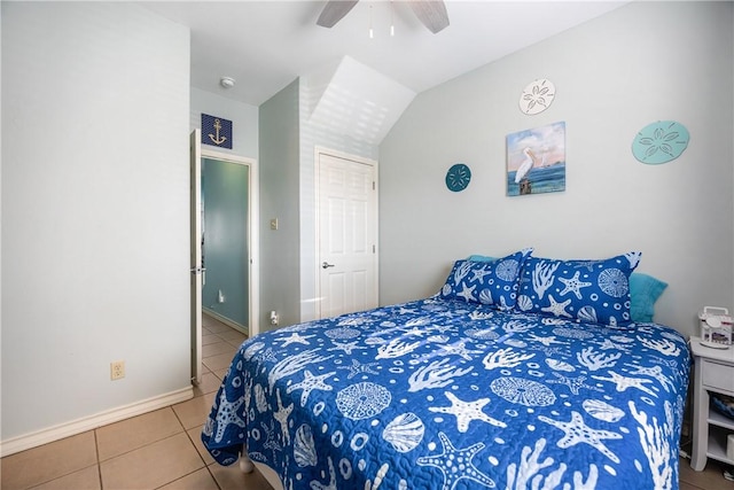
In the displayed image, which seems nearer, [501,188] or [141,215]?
[141,215]

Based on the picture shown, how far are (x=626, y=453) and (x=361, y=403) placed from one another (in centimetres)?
63

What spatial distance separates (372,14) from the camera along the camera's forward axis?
83.9 inches

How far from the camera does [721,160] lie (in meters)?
1.70

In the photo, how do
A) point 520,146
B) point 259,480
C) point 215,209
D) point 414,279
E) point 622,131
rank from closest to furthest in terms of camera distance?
point 259,480 < point 622,131 < point 520,146 < point 414,279 < point 215,209

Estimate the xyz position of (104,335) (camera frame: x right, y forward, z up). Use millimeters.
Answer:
(-1623, 1924, -561)

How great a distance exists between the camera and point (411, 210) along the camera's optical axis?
10.8ft

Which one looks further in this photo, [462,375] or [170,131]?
[170,131]

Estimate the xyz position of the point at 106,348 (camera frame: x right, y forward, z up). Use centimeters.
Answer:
(-162, 193, -64)

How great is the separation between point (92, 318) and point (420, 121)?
309 cm

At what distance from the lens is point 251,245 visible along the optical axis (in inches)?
136

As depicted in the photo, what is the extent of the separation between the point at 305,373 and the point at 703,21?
279 centimetres

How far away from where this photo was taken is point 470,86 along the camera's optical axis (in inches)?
109

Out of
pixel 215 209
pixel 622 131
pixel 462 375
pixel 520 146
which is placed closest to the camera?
pixel 462 375

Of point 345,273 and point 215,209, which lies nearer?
point 345,273

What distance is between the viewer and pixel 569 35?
2.23 m

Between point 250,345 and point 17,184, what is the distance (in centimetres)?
157

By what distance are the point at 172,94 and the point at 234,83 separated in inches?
37.6

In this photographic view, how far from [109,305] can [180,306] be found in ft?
1.30

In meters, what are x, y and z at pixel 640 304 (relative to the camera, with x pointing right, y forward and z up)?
(1.60, 1.81, -0.35)

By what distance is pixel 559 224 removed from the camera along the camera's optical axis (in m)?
2.27

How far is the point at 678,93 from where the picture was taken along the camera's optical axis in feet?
5.98

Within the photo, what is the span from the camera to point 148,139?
205 centimetres
